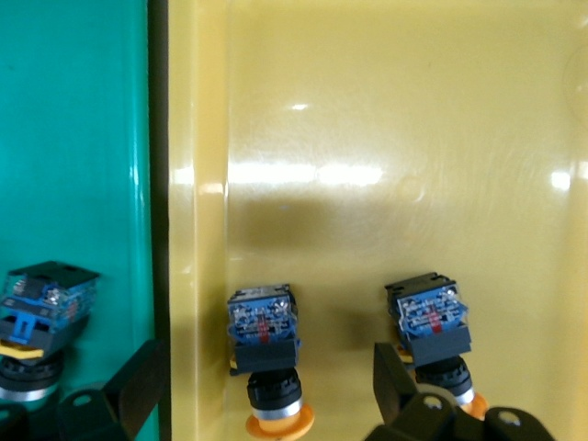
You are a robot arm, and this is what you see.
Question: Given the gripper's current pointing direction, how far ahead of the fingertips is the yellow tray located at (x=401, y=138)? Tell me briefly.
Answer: Roughly 5.5 cm.

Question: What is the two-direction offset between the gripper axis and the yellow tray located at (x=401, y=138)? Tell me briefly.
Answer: Correction is 7.2 cm right and 10.3 cm up.

